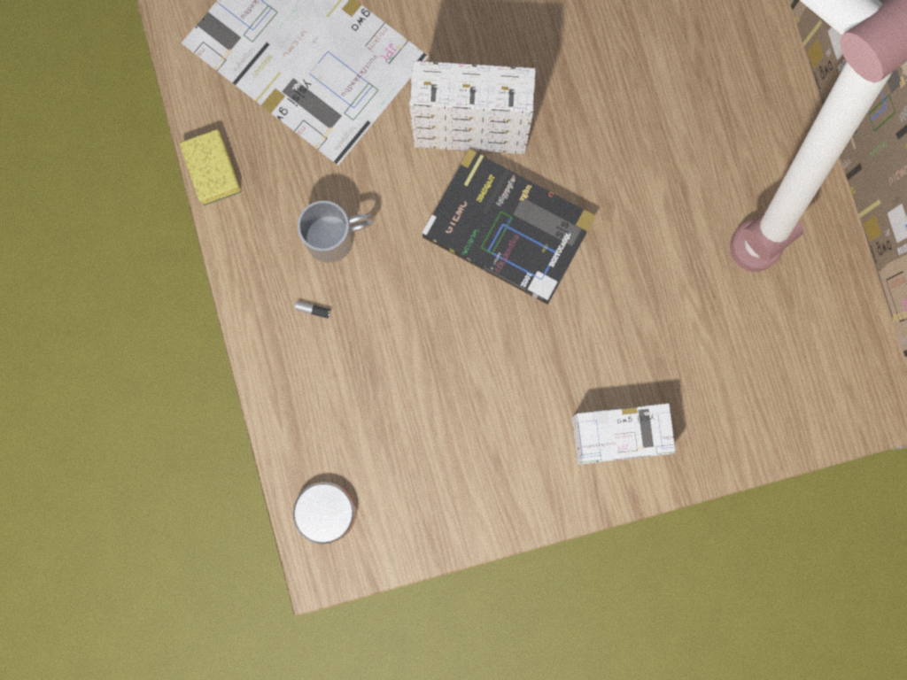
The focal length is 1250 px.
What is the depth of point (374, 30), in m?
1.845
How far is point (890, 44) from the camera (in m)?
1.101
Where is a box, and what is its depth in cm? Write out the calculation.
Location: (471, 106)
Edge pixels: (410, 103), (532, 111)
Size in pixels = √((532 − 410)² + (111 − 103)²) = 122 px
True size ≈ 15.8 cm
Depth = focal length × true size ÷ size in pixels = 1250 × 15.8 ÷ 122 = 161.9 cm
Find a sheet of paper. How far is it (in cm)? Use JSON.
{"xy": [308, 63], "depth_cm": 183.9}
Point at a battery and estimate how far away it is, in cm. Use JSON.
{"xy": [313, 309], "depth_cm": 177.9}
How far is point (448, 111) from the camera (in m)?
1.640
